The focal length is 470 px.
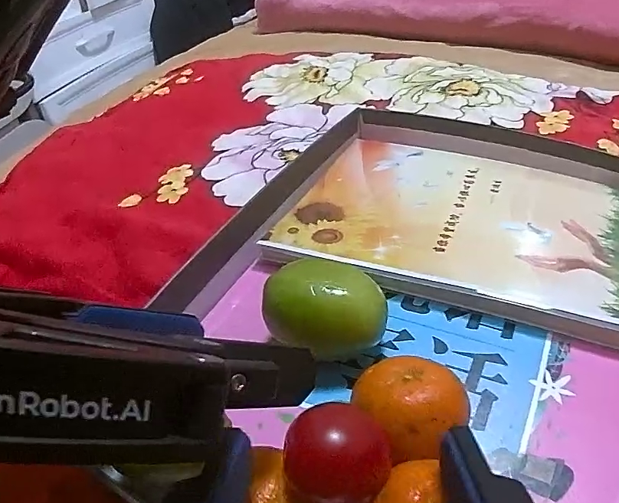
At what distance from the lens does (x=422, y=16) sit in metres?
0.616

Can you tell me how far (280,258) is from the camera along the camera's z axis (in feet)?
0.836

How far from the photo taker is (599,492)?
0.133 m

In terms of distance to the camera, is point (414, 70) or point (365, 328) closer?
point (365, 328)

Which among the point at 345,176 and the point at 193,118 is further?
the point at 193,118

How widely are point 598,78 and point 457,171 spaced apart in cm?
35.5

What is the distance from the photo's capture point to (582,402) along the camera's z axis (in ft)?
0.541

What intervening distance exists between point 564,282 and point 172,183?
0.894 feet

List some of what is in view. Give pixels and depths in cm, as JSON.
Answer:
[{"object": "pink quilt", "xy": [547, 11], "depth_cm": 53.3}, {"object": "red tomato", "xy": [338, 452], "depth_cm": 12.2}]

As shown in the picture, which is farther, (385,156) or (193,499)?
(385,156)

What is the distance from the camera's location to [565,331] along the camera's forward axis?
192 millimetres

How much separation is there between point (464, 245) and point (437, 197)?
51 millimetres

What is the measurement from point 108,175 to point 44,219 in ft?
0.217

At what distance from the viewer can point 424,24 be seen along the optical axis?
61.9cm

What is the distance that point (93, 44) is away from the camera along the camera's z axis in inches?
49.62

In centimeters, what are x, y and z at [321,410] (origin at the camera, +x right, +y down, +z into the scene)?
(0.3, 4.7, 13.2)

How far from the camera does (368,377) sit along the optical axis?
15.6 cm

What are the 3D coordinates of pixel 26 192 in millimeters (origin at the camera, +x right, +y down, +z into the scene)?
(-269, -64, 388)
